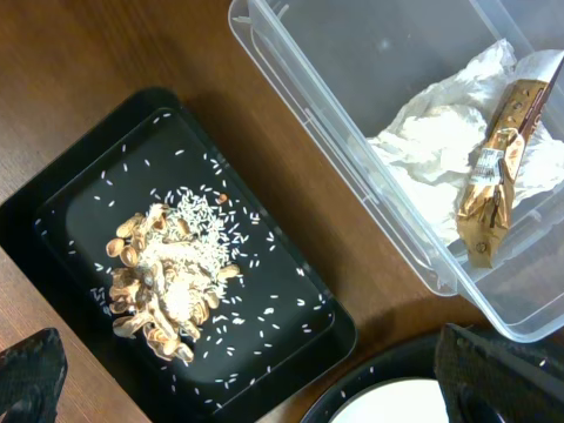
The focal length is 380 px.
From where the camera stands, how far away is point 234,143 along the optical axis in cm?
33.3

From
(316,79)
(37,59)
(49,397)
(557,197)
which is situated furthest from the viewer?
(557,197)

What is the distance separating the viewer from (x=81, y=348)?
33.6 centimetres

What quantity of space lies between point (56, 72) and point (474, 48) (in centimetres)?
35.8

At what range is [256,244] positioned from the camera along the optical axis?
0.341 meters

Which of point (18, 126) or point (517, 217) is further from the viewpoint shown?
point (517, 217)

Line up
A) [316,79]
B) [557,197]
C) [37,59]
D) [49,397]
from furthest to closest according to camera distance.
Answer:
[557,197]
[37,59]
[316,79]
[49,397]

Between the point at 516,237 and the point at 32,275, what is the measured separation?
1.377 feet

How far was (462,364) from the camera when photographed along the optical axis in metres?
0.087

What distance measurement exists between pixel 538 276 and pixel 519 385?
29.0cm

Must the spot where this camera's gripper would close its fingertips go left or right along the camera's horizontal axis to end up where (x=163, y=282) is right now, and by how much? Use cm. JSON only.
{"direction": "left", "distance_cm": 9.6}

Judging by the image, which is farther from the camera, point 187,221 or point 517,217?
point 517,217

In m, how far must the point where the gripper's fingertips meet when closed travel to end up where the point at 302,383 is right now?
0.249

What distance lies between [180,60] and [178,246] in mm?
161

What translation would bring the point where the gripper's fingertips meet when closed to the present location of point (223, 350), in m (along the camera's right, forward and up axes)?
(-0.046, 0.252, -0.094)

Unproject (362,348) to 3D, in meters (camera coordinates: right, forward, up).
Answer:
(0.074, 0.360, -0.127)

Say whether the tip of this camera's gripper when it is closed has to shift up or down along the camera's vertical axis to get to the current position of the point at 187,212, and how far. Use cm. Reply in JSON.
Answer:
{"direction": "up", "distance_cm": 3.3}

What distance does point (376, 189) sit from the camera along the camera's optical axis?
337 millimetres

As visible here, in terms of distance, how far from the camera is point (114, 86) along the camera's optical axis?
1.043 feet

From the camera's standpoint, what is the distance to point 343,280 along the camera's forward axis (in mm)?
353

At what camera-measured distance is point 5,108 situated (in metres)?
0.311

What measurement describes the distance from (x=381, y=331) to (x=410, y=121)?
0.623 ft

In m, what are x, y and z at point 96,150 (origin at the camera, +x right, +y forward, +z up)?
(-0.157, 0.312, 0.051)

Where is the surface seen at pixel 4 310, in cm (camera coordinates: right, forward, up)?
(-25.4, 32.7, -9.1)

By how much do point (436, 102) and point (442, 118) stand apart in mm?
16

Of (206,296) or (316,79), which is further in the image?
(206,296)

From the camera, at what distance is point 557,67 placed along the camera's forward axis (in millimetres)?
295
